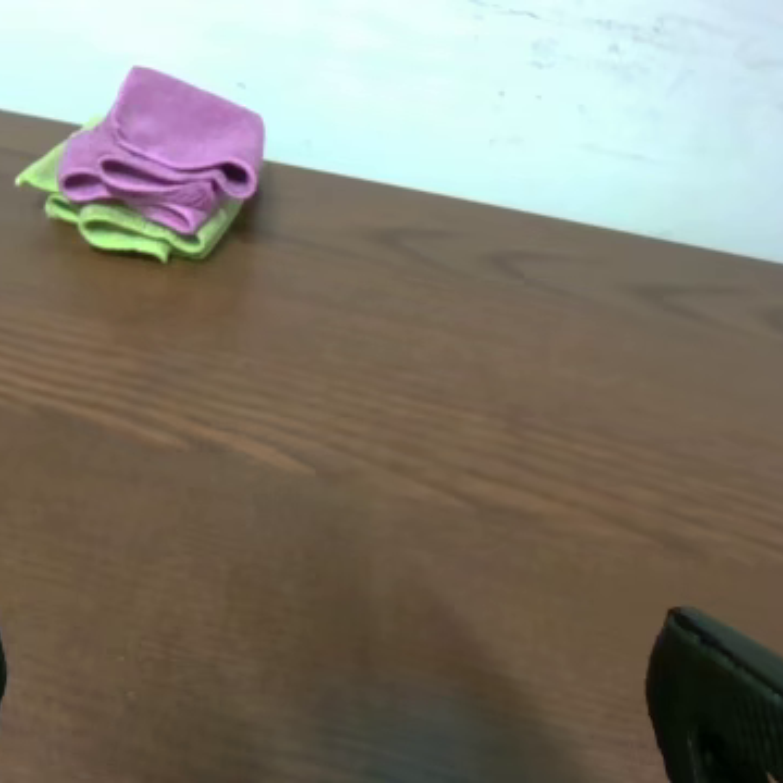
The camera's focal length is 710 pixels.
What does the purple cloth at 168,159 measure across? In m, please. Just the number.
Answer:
0.110
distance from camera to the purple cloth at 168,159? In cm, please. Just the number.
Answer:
42.7
